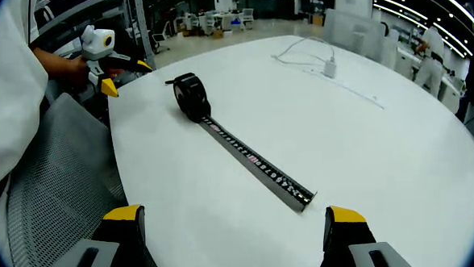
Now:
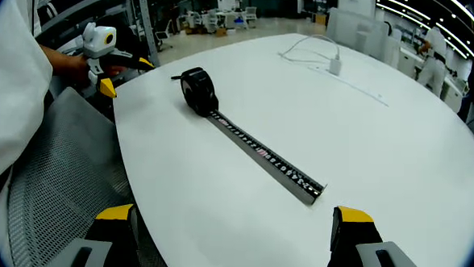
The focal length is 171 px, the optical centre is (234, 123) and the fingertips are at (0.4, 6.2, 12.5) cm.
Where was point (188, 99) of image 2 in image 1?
[180, 104]
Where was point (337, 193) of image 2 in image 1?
[326, 201]
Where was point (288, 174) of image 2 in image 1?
[278, 181]
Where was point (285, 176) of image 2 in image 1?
[275, 183]
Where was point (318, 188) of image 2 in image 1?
[308, 195]
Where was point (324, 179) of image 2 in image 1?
[315, 186]
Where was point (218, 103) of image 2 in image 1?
[211, 108]
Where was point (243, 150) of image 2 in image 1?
[234, 156]
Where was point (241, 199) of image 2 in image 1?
[231, 205]
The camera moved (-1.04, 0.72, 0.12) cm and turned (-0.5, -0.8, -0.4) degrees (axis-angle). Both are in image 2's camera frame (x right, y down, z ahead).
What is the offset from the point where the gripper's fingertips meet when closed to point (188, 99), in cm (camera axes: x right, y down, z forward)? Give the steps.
In image 1: (180, 104)
Lens distortion: small
Corrected for the turn = (180, 104) rotated by (0.5, 0.8, 0.4) degrees = (183, 102)
Shift in x = 183 - 188 = -5 px, too small to triangulate
Depth: about 34.0 cm
Right of the camera: about -9.6 cm
Down from the camera: about -4.9 cm
From the fingertips = (right, down, depth) - fingertips = (-9.6, -4.9, 34.0) - (0.4, 6.2, 12.5) = (-10.0, -11.1, 21.5) cm
Would the fingertips close on that exact spot? no
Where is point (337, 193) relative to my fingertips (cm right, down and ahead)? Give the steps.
In image 1: (326, 201)
Lens distortion: too large to triangulate
Depth: about 18.6 cm
Right of the camera: about 13.7 cm
Down from the camera: about 9.3 cm
From the fingertips = (right, down, depth) - fingertips = (13.7, 9.3, 18.6) - (0.4, 6.2, 12.5) = (13.3, 3.1, 6.1) cm
Would the fingertips close on that exact spot? no
